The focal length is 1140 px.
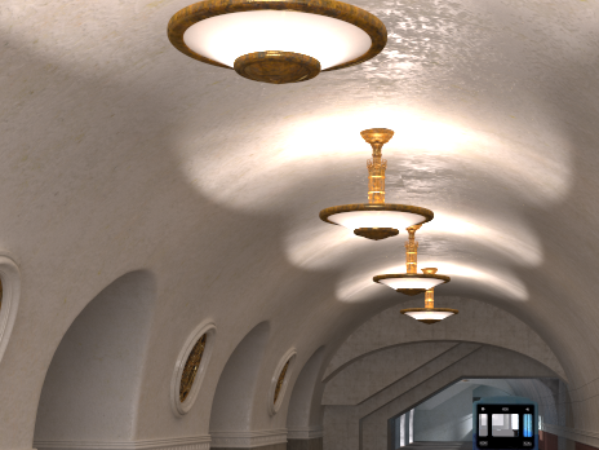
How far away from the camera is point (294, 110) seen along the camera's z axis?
30.4 feet

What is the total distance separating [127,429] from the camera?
39.3 ft

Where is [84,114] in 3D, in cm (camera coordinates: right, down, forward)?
(-138, -70, 752)

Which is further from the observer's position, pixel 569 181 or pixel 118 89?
pixel 569 181

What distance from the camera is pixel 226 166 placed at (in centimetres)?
1003

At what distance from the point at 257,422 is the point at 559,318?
17.0 feet

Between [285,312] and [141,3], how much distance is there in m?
11.0

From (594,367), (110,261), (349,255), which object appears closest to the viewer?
(110,261)

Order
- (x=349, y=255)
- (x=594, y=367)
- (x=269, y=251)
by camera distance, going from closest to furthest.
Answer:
(x=269, y=251)
(x=349, y=255)
(x=594, y=367)

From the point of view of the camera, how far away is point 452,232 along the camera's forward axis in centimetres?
1542

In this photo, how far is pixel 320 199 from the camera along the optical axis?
1261 centimetres

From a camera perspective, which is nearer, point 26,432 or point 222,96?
point 222,96

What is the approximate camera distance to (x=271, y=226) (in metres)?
12.8

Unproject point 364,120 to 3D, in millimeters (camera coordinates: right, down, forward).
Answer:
(555, -873, 9798)

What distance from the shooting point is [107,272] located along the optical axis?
32.5ft

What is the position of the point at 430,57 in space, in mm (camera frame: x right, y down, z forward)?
(897, -1134, 7916)

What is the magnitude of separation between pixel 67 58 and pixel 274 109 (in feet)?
8.47

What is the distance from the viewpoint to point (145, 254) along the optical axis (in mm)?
10451

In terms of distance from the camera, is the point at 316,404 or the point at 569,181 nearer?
the point at 569,181

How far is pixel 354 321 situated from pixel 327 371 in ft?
5.63

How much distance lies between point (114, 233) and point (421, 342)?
624 inches

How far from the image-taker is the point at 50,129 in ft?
24.2

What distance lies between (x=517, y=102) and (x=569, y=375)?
49.9 feet
